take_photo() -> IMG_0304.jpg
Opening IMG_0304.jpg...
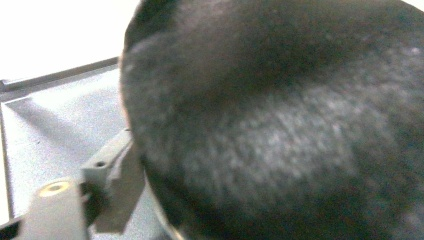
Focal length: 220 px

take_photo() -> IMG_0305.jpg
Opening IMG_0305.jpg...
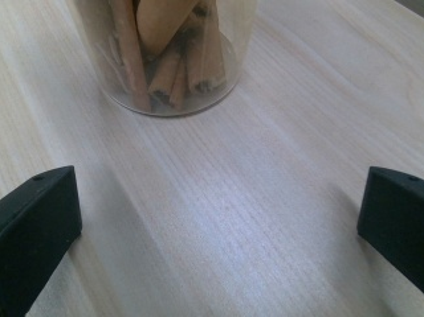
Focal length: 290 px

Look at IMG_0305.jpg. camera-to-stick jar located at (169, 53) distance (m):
0.09
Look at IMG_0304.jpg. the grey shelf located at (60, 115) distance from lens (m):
0.14
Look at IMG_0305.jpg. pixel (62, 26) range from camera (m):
0.14
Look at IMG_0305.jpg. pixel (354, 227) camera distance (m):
0.10
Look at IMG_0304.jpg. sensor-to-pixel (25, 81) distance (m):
0.15
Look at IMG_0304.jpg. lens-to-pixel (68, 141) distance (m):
0.13
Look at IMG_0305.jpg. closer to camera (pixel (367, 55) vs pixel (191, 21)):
pixel (191, 21)
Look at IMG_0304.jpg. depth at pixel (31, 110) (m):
0.14
